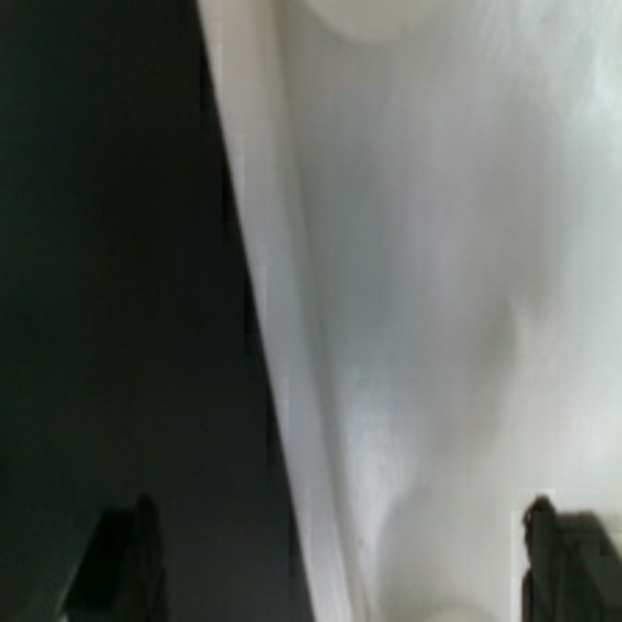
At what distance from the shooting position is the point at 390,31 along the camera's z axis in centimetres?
8.7

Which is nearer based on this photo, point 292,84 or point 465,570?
point 292,84

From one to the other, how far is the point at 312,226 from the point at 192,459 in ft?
0.149

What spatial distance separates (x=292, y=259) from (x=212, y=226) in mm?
18

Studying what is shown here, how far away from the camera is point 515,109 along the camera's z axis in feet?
0.297

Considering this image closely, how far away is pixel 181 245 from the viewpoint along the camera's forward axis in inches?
3.82

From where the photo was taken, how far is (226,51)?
0.087 meters

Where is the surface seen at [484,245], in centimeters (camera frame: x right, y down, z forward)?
(3.7, -0.7, 9.7)

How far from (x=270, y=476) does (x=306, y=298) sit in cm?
2.9

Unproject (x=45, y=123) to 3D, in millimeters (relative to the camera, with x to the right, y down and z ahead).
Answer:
(-56, -21, 91)

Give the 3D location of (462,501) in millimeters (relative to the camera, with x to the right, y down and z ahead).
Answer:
(37, 28, 112)

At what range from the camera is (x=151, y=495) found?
0.112 m

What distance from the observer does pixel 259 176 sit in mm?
93

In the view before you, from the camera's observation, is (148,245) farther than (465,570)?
No

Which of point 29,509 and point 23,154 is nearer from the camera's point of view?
point 23,154

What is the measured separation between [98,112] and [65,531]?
0.064 metres

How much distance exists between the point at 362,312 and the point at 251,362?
0.027 m

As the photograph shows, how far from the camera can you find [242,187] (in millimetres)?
93

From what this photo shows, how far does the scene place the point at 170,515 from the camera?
11.3 cm

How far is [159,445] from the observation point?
0.357 ft

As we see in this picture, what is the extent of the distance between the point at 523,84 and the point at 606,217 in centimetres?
2.6
